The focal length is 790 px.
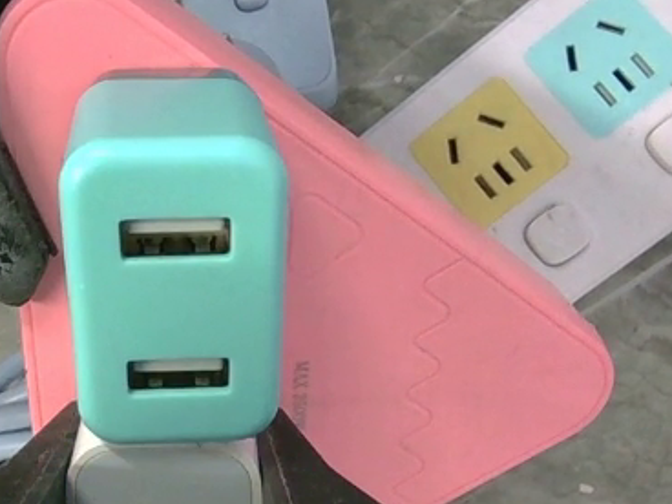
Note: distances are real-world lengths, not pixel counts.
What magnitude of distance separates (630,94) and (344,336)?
0.138 meters

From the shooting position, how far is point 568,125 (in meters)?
0.246

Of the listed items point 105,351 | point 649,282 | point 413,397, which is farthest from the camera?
point 649,282

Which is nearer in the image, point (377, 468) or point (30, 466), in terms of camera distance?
point (30, 466)

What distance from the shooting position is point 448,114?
0.248 metres

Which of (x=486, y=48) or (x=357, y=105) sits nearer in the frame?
(x=486, y=48)

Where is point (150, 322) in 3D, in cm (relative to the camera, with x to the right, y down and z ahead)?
(-2.4, 0.9, 10.0)

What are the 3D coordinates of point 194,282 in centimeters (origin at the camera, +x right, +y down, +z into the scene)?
(-1.8, 0.4, 9.8)

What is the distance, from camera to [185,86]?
113 mm

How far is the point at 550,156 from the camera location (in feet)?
0.805

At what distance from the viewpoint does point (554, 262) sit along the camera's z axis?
24.1 cm

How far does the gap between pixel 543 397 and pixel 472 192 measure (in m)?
0.094

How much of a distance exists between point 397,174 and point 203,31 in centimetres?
4.2

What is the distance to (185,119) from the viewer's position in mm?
99

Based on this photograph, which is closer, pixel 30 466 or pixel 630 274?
pixel 30 466

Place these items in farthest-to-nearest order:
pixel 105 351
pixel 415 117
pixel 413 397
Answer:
pixel 415 117 → pixel 413 397 → pixel 105 351

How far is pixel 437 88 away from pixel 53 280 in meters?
0.149

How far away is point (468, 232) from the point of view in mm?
151

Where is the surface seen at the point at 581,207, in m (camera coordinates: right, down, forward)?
(0.069, -0.012, 0.244)

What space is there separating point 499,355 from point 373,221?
3.9 cm

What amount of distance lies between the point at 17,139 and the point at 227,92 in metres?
0.039

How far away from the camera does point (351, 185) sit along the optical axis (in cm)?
13.9

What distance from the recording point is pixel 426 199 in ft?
0.482
